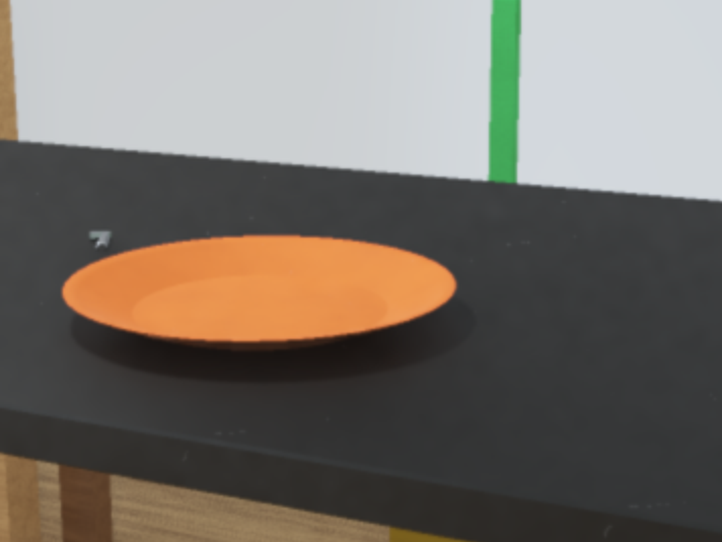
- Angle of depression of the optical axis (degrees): 15
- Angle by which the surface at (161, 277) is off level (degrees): 22
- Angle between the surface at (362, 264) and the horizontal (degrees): 24
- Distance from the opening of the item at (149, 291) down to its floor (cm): 1.7
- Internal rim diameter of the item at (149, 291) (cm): 24.3
